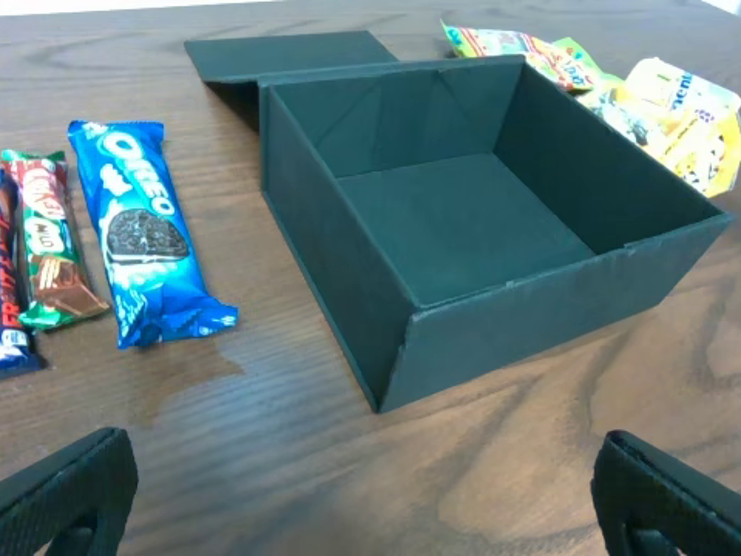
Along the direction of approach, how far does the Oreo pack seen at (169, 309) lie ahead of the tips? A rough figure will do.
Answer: 0.14 m
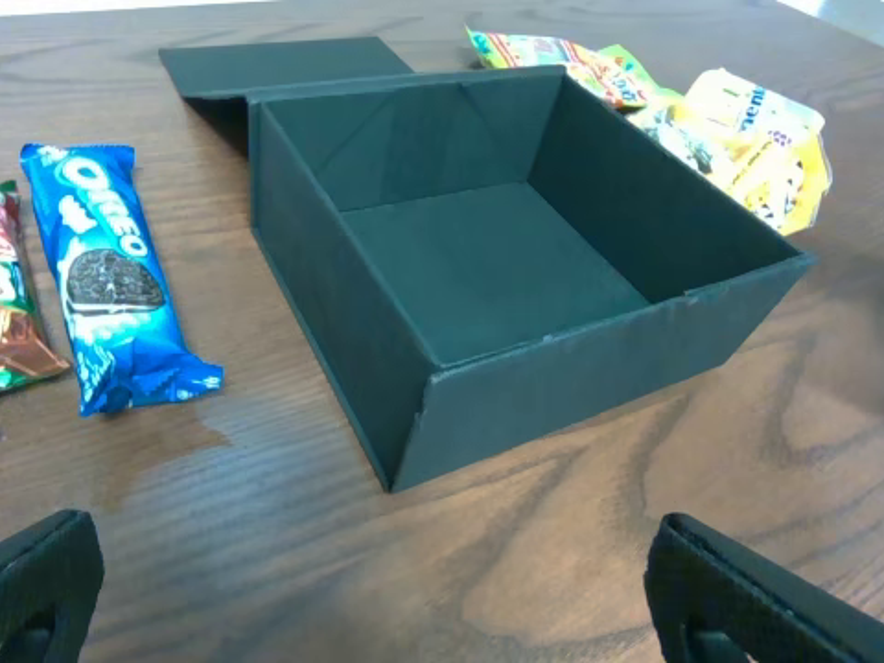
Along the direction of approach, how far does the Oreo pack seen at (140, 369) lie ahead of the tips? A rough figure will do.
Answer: 0.14 m
